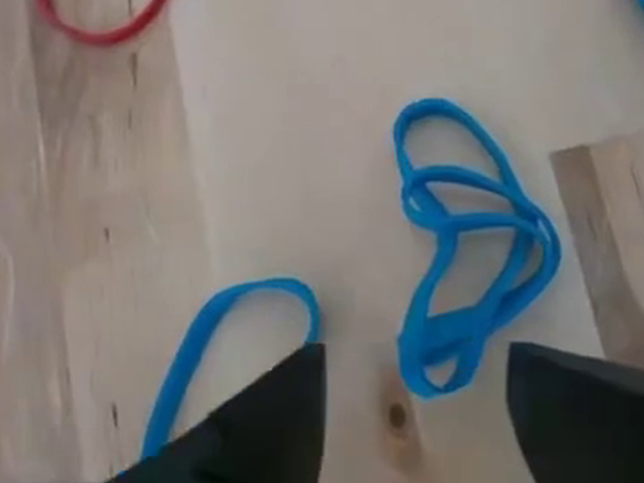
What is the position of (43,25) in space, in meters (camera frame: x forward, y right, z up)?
(0.180, -0.082, 0.064)

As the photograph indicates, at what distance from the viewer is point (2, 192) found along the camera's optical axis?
17.2 cm

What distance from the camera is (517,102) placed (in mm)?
143

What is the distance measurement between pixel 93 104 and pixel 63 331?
0.064 meters

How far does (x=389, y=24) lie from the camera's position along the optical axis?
15.5cm

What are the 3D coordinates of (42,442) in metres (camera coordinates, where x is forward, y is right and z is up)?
(0.155, -0.073, -0.053)

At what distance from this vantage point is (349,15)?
0.158 m

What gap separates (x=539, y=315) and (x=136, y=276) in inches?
4.08

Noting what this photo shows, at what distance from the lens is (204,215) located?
0.157 meters

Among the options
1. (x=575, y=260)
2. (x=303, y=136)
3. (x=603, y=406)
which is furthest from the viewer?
(x=303, y=136)

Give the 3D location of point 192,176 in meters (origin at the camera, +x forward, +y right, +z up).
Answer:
(0.160, -0.035, 0.017)

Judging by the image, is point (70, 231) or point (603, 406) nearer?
point (603, 406)

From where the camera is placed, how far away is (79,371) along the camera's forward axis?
0.513 feet

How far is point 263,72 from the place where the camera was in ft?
0.527

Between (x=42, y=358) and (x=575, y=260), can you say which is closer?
(x=575, y=260)

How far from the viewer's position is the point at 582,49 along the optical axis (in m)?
0.142

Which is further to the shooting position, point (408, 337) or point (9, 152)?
point (9, 152)

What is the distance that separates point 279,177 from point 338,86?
29 mm

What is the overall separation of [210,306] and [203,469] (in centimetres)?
9.2

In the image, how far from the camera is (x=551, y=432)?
0.084 meters

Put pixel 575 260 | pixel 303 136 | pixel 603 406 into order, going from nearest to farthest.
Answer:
pixel 603 406
pixel 575 260
pixel 303 136
